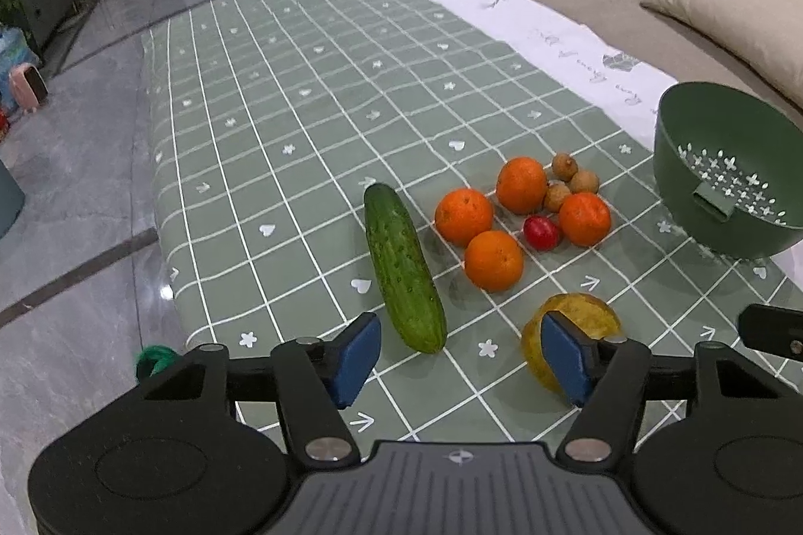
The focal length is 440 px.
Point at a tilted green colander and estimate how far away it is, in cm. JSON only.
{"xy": [771, 235], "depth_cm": 27.8}
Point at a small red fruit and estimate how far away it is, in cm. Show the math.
Location: (542, 233)
Edges: (530, 216), (552, 250)
Span in the image = sqrt((552 - 530)**2 + (250 - 216)**2) = 40 px
Physical span ~ 3.2 cm
Distance = focal length * physical span / span in the image = 440 * 3.2 / 40 = 35.2 cm
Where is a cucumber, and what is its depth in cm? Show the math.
Location: (404, 267)
Edges: (376, 278), (425, 261)
Span in the image = sqrt((425 - 376)**2 + (278 - 261)**2) = 52 px
Physical span ~ 3.7 cm
Distance = focal length * physical span / span in the image = 440 * 3.7 / 52 = 31.3 cm
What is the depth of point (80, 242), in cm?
84.8
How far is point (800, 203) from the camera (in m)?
0.344
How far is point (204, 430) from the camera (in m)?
0.058
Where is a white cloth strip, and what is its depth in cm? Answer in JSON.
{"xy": [516, 16], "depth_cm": 64.3}
